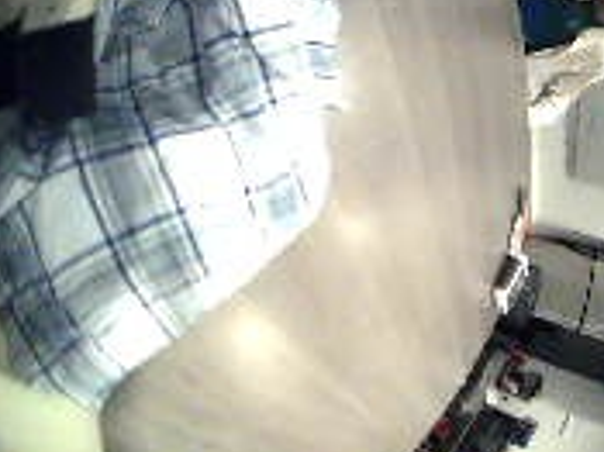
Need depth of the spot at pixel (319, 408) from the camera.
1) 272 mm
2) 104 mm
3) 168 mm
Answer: 1
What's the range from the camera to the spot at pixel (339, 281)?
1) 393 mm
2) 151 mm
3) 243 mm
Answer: 3
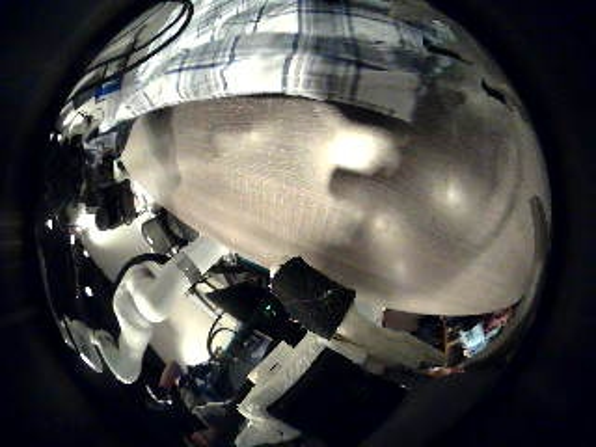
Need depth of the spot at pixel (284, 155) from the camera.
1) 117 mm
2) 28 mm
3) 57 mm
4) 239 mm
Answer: 1
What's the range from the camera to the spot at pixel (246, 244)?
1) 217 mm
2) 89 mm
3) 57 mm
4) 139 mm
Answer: 1
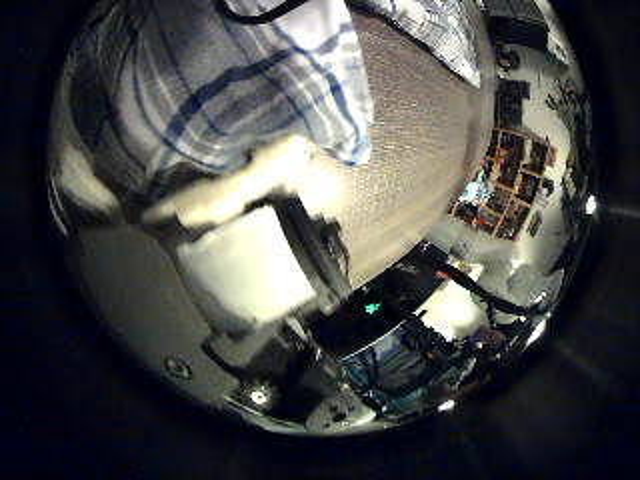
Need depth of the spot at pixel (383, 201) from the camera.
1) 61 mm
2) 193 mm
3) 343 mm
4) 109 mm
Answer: 4
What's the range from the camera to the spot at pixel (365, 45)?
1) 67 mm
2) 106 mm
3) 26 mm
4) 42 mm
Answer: 1
